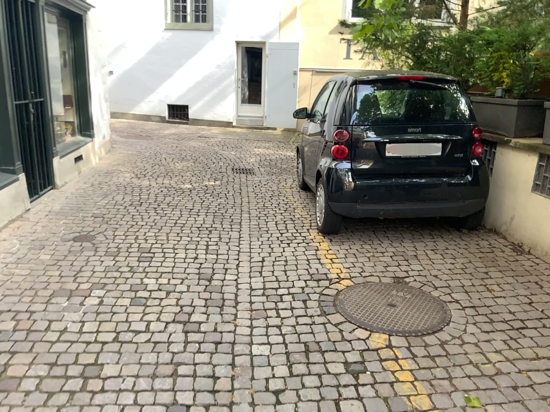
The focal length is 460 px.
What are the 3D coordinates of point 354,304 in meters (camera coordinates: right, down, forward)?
(0.56, 0.66, 3.05)

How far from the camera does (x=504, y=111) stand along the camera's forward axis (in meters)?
4.33

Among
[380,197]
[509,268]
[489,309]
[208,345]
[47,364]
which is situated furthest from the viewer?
[380,197]

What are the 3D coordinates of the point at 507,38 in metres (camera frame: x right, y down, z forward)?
(2.18, -1.55, 4.21)

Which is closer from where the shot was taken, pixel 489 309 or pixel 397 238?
pixel 489 309

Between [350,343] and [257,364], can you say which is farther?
[350,343]

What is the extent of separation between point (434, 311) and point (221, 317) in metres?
1.37

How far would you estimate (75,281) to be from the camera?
3.24 m

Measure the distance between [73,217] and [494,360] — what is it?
397cm

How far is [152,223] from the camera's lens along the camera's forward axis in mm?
4609

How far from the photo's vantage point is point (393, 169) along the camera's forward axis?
4.17 meters

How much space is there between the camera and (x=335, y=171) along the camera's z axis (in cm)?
422

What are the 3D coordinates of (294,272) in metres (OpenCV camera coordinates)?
(0.19, 0.52, 3.59)

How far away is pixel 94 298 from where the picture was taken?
302 cm

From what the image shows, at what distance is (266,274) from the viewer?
354 cm

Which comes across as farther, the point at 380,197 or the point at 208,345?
the point at 380,197

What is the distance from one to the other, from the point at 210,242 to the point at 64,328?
1715 millimetres

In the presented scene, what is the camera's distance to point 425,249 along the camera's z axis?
4.02 meters

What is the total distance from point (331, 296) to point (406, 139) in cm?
167

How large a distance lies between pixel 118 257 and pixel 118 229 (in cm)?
72

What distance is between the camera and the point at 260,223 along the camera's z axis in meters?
4.81

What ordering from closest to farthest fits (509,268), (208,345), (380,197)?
(208,345), (509,268), (380,197)

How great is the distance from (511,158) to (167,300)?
327cm
